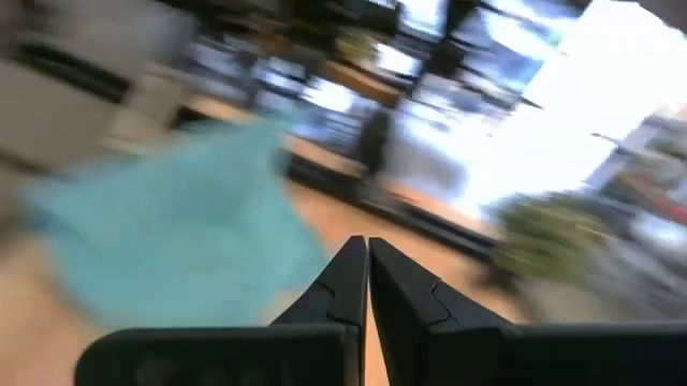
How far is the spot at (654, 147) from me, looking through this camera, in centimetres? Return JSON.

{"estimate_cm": 324.6}

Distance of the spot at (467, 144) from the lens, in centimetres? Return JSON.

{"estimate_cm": 372.5}

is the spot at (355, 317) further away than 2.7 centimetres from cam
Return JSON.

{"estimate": true}

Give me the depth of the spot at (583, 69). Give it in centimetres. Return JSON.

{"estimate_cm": 334.2}

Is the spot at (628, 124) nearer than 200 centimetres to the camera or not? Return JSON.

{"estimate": false}

